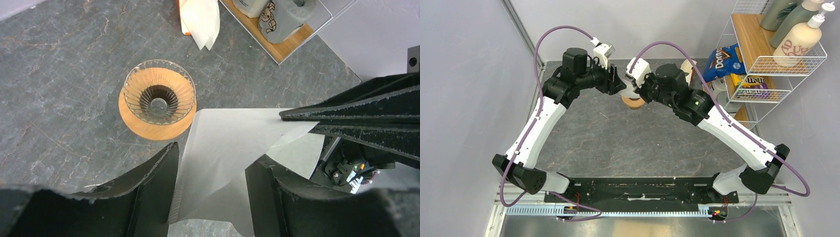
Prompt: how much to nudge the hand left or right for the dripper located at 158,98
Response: Left by 8.4 cm.

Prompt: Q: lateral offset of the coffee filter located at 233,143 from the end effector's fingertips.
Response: Right by 1.5 cm.

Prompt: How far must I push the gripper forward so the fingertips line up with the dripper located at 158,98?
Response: 16.3 cm.

